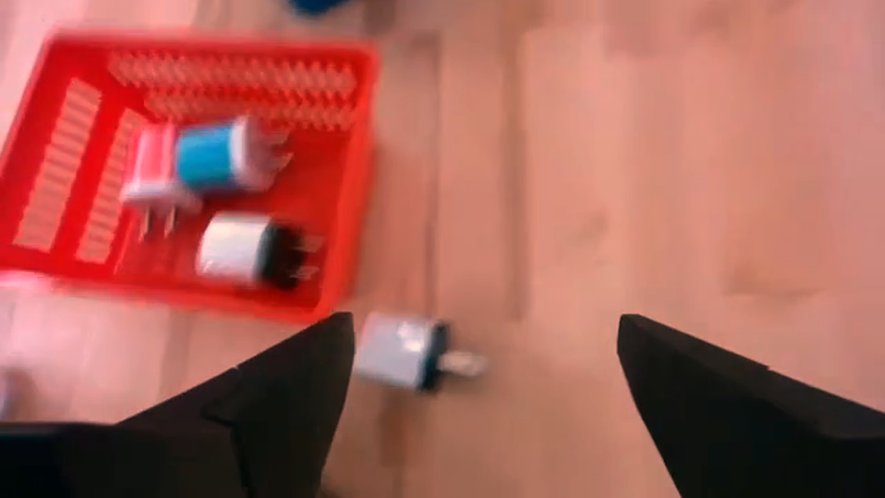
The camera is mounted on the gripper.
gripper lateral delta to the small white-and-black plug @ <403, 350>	Left 0.03 metres.
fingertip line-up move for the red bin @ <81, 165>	Left 0.19 metres / up 0.02 metres.
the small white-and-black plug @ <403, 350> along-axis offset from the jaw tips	0.06 metres.
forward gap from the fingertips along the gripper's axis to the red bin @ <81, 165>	0.13 metres.
